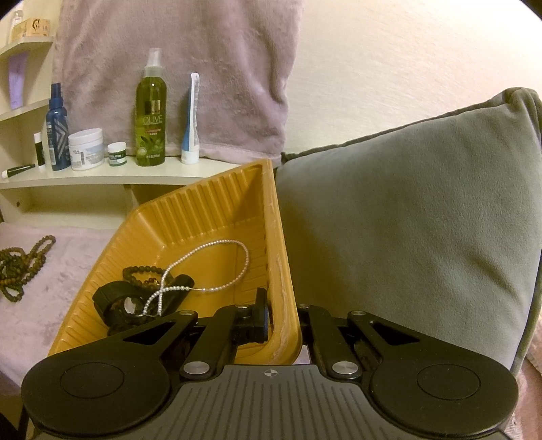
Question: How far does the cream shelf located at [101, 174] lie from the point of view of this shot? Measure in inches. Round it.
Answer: Around 12 in.

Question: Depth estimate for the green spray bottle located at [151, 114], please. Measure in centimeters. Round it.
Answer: 31 cm from the camera.

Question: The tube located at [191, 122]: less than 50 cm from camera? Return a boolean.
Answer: true

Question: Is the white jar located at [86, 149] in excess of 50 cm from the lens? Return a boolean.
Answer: false

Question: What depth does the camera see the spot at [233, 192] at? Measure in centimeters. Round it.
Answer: It's roughly 32 cm from the lens.

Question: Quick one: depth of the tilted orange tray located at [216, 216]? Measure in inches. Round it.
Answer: It's 13 in away.

